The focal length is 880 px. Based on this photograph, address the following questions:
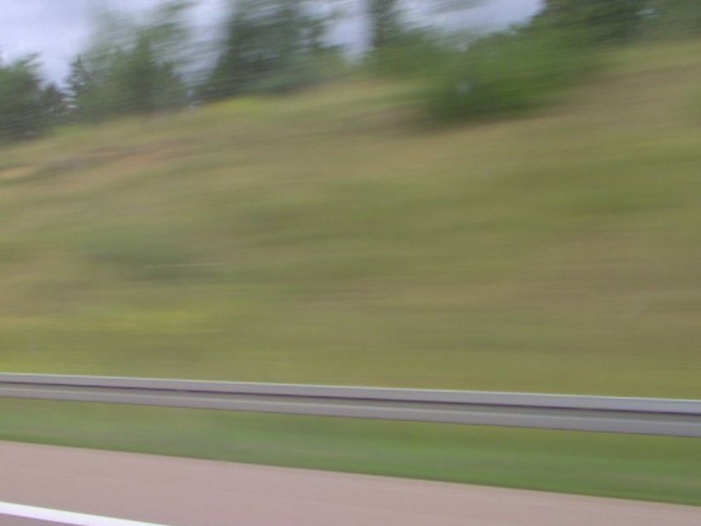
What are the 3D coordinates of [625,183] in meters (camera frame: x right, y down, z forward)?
(4.84, -1.36, 17.64)

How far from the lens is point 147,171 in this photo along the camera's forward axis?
24.5 m

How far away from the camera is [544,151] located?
62.9ft

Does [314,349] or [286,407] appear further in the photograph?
[314,349]

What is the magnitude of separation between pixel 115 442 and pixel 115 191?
1492 cm

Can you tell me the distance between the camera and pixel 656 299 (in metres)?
14.1

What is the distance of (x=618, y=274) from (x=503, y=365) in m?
3.12

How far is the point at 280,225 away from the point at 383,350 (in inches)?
226

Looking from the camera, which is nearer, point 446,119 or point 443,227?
point 443,227

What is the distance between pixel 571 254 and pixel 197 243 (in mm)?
7613

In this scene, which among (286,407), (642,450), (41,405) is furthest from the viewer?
(41,405)

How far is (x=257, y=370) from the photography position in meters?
12.7

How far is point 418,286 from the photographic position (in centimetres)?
1587

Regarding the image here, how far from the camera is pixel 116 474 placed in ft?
26.4

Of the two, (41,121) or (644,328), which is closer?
(644,328)

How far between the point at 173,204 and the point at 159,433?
40.7ft

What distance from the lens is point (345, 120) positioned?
25.4 m

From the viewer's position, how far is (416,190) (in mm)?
19079

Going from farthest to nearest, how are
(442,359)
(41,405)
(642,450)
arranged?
1. (442,359)
2. (41,405)
3. (642,450)

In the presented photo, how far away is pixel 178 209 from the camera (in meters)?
20.9

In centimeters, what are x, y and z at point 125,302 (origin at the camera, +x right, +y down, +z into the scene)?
(-424, 70, 1635)

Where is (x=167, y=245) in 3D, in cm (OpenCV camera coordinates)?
(-371, -37, 1772)

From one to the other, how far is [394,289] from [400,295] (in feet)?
0.74
